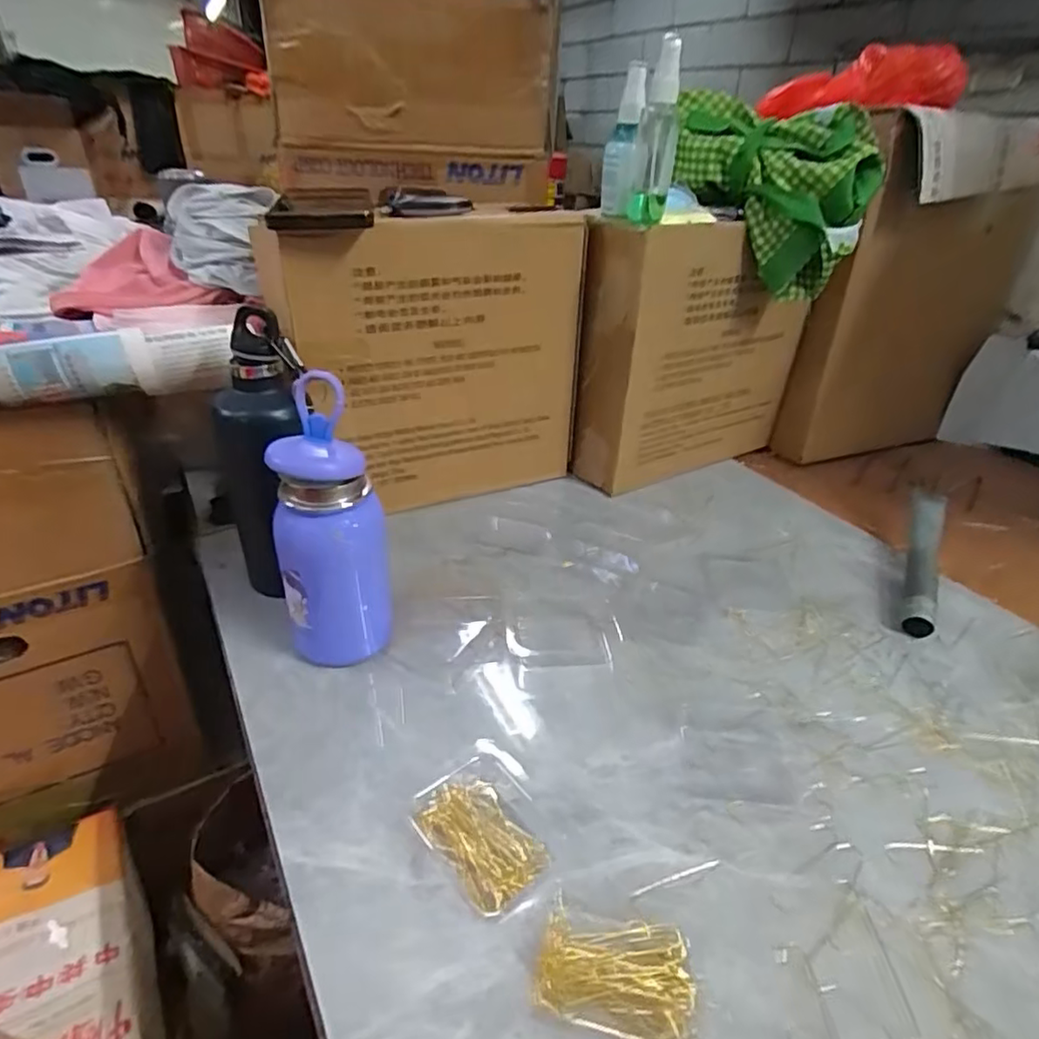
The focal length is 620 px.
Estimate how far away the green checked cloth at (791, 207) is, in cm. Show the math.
Edges: (673, 180), (883, 180)
Real span ~ 20.3 cm
Span in the image = 883 - 673 = 210 px
Distance from the camera = focal length * real span / span in the image = 620 * 20.3 / 210 = 59.9 cm
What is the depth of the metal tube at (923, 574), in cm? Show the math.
Edges: (929, 492), (915, 638)
Real span ~ 13.0 cm
Span in the image = sqrt((929 - 915)**2 + (638 - 492)**2) = 147 px
Distance from the camera = focal length * real span / span in the image = 620 * 13.0 / 147 = 54.8 cm
